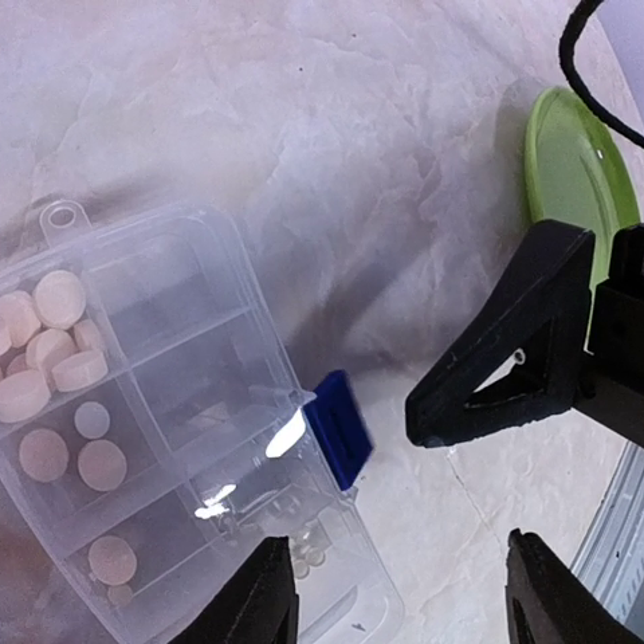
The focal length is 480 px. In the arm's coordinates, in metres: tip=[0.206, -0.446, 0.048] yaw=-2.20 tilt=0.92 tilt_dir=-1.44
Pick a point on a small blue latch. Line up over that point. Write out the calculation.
Small blue latch: at (334, 419)
Where the gripper would land: (300, 519)
Gap right in the picture ≈ -0.002 m
Gap up in the picture ≈ 0.030 m
Picture right, in the arm's axes = (cos(yaw), sin(yaw)) = (cos(-2.20), sin(-2.20)) = (-0.589, -0.808)
Picture up, in the arm's axes = (-sin(yaw), cos(yaw)) = (0.808, -0.589)
Move = gap right × picture right + gap up × picture up = -0.002 × (-0.589, -0.808) + 0.030 × (0.808, -0.589) = (0.025, -0.016) m
New position = tip + move = (0.206, -0.446) + (0.025, -0.016) = (0.231, -0.462) m
Length of the move = √(0.025² + (-0.016)²) = 0.030 m
Lined up before moving (within 0.02 m)? 0.030 ≥ 0.02, so no
